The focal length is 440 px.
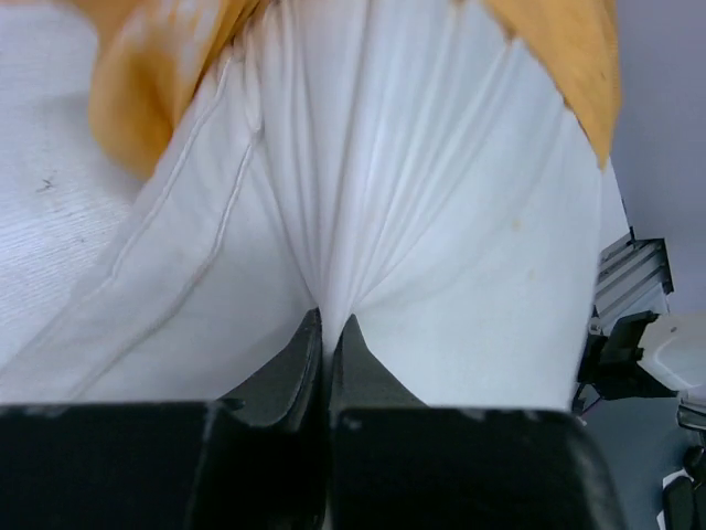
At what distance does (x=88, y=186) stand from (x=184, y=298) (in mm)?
129

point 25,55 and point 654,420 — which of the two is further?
point 654,420

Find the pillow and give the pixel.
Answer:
[441, 221]

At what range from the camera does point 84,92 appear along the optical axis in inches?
12.27

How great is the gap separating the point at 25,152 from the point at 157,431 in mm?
341

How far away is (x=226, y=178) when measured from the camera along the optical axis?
249 millimetres

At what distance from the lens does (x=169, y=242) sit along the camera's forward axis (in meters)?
0.26

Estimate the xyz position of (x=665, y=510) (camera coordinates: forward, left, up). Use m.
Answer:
(0.666, -0.502, -0.382)

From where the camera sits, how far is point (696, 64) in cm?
57.5

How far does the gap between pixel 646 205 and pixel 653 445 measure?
38.0 cm

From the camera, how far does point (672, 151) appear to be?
25.10 inches

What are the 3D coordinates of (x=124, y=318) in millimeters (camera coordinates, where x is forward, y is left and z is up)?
(262, 135, -31)

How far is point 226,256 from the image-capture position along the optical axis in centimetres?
25.1

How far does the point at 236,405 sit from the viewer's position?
0.236ft

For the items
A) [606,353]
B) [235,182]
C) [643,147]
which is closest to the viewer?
[235,182]

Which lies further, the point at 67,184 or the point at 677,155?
the point at 677,155

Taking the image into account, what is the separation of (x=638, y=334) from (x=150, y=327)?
47.3 centimetres

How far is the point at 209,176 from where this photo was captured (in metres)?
0.25
